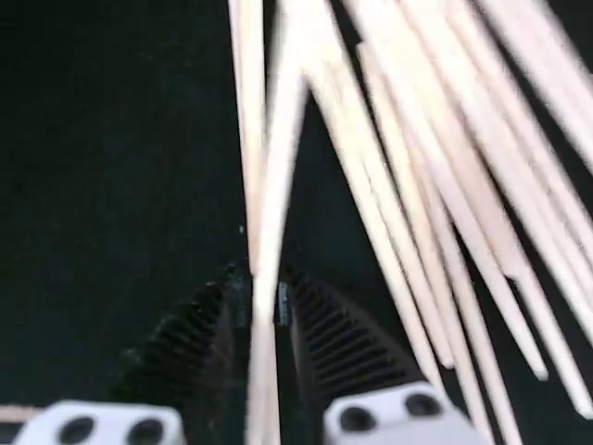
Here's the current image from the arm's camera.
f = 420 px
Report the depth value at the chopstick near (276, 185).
About 11.8 centimetres from the camera.
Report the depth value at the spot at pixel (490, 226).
About 13.6 centimetres from the camera.
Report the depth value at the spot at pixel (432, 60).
About 11.7 centimetres from the camera.
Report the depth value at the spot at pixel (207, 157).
About 12.1 centimetres from the camera.
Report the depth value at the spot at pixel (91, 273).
About 12.9 centimetres from the camera.
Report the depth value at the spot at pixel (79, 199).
About 12.1 centimetres from the camera.
